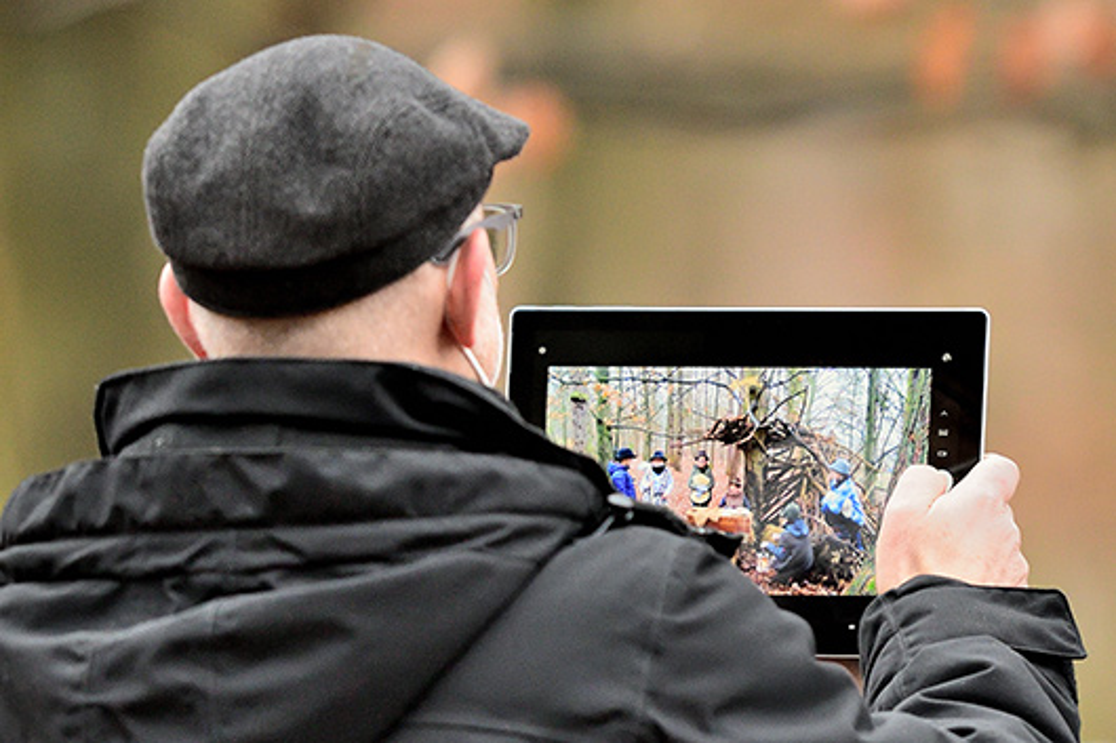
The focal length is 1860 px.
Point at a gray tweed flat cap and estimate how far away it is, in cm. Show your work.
Position in the image: (316, 175)
Edges: (152, 222), (519, 121)
Size in the image = √((519 − 152)² + (222 − 121)²) = 381 px
Actual size ≈ 22.7 cm
Depth = focal length × actual size ÷ size in the image = 1860 × 22.7 ÷ 381 = 110.8 cm
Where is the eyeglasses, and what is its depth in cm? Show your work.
Position in the image: (495, 232)
Edges: (432, 262), (521, 215)
Size in the image = √((521 − 432)² + (262 − 215)²) = 101 px
Actual size ≈ 6.5 cm
Depth = focal length × actual size ÷ size in the image = 1860 × 6.5 ÷ 101 = 119.7 cm
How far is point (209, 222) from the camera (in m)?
1.110
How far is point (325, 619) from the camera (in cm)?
105.7
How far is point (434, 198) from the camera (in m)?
1.118
